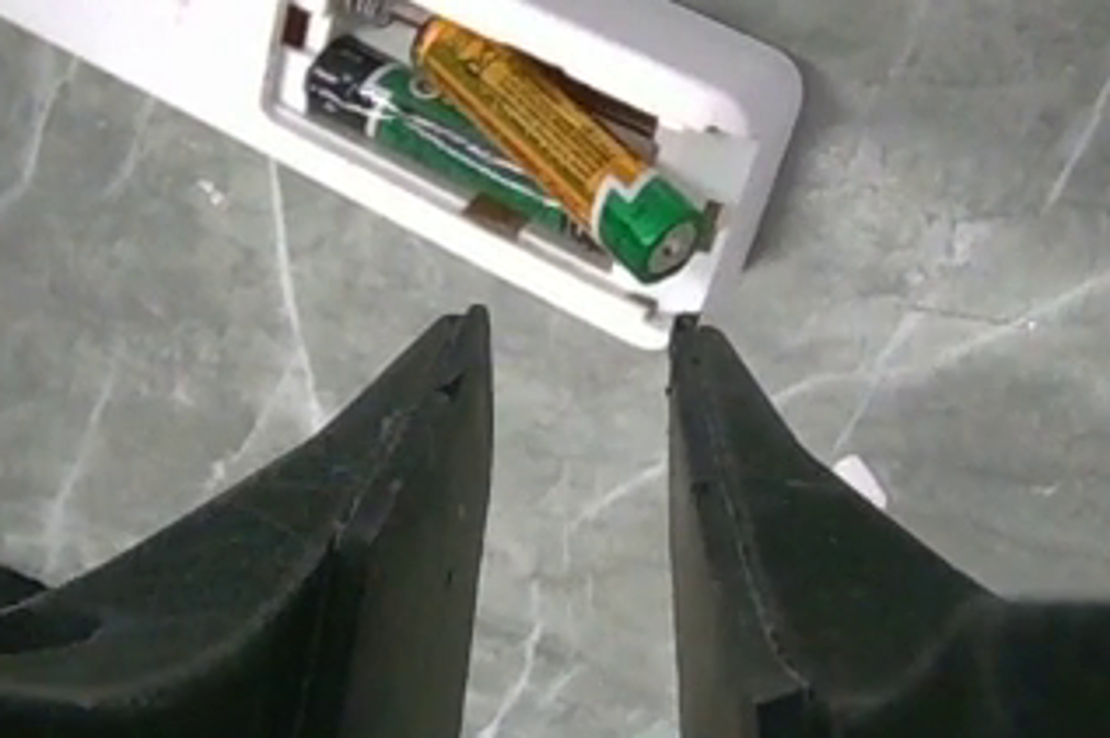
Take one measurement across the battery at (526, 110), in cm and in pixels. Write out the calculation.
True size ~ 4.2 cm
Opposite edges: (429, 21), (689, 261)
Apparent size = sqrt((689 - 429)**2 + (261 - 21)**2) = 354 px
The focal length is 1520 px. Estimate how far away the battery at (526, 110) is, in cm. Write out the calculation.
Depth = focal length * true size / apparent size = 1520 * 4.2 / 354 = 18.0 cm
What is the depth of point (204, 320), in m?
0.239
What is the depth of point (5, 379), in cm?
26.4
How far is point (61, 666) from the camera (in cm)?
6.3
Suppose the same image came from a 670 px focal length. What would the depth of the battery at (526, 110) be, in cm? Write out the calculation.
Depth = focal length * true size / apparent size = 670 * 4.2 / 354 = 7.9 cm
